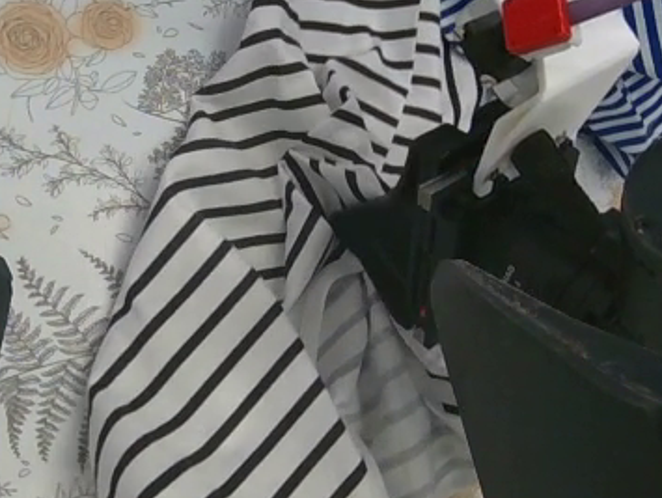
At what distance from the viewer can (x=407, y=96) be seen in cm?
42.2

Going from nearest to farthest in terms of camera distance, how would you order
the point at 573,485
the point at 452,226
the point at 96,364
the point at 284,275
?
the point at 573,485 → the point at 452,226 → the point at 96,364 → the point at 284,275

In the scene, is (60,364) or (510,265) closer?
(510,265)

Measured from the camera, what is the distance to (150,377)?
1.066 feet

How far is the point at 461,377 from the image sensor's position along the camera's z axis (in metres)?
0.14

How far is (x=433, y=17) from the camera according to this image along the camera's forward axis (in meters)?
0.43

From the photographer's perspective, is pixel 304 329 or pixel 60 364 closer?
pixel 60 364

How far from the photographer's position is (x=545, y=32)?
0.787ft

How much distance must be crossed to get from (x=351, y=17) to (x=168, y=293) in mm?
194

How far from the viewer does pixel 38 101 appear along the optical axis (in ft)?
1.10

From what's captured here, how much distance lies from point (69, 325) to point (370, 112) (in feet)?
0.64

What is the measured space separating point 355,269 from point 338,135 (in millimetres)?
70

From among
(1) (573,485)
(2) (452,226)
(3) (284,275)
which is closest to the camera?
(1) (573,485)

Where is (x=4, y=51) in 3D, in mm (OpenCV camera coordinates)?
(-157, -95, 330)

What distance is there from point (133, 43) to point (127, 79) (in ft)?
0.07

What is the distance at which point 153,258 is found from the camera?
0.33m

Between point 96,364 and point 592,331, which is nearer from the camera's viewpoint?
point 592,331

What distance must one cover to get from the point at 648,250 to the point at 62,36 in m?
0.28

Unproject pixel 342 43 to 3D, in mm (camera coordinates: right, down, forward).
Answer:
(6, -116, 411)

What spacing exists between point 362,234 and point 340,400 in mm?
81

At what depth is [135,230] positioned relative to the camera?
353mm

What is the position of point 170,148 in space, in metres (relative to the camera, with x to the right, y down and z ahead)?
(-0.082, -0.051, 0.366)

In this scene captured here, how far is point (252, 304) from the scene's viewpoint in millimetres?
336
